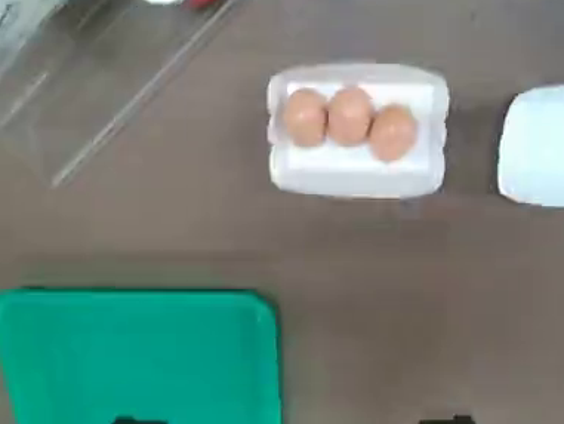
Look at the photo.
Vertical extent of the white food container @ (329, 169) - 0.029 m
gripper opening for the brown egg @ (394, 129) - 0.053 m
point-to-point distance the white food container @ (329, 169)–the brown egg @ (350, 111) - 0.062 m
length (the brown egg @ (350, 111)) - 0.055 m
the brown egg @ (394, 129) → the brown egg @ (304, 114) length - 0.086 m
